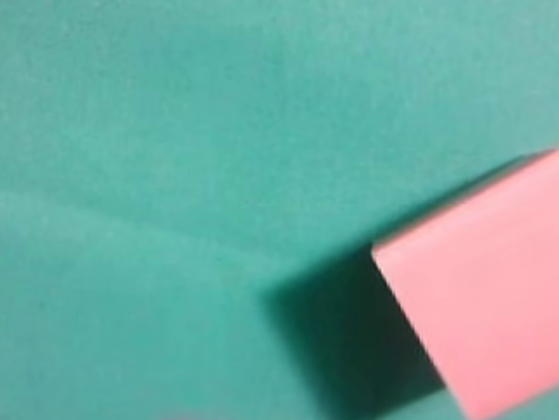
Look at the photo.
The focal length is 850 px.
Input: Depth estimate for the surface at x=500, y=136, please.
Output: About 0.153 meters from the camera.
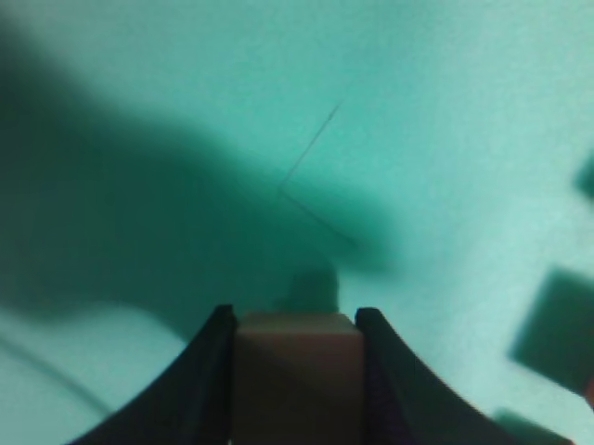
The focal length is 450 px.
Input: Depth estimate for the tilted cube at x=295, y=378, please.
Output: About 0.100 meters from the camera.
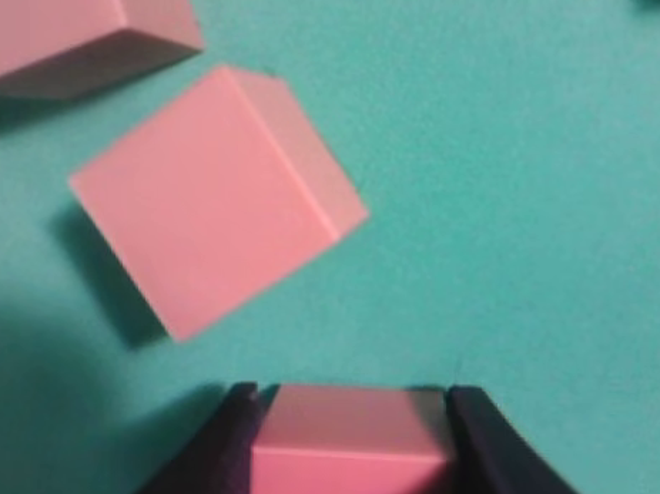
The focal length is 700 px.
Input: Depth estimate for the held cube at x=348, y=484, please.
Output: About 0.101 meters from the camera.
